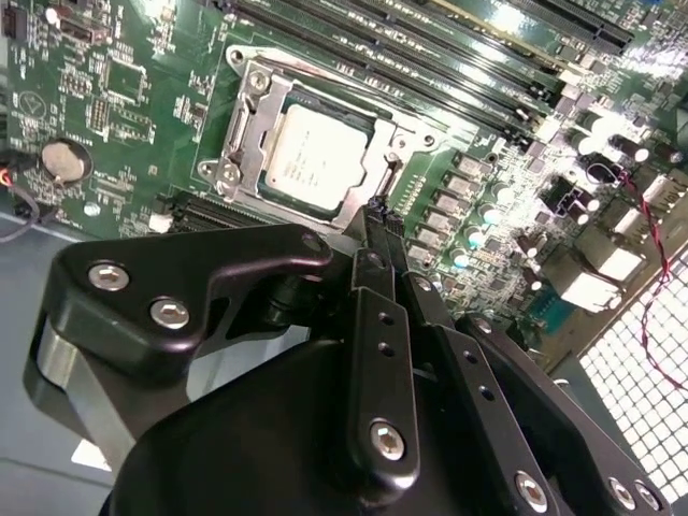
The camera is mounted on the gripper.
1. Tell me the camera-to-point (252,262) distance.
Relative to the camera, point (252,262) sits at a depth of 0.094 m.
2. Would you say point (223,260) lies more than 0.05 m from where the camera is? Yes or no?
Yes.
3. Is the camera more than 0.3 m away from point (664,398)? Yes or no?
No.
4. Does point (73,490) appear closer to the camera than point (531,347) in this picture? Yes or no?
Yes.
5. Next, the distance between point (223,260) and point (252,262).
Point (252,262) lies at a distance from point (223,260) of about 0.007 m.
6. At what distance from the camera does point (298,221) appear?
Point (298,221) sits 0.223 m from the camera.
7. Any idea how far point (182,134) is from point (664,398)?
The distance separating point (182,134) and point (664,398) is roughly 0.241 m.
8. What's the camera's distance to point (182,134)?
The distance from the camera to point (182,134) is 0.204 m.
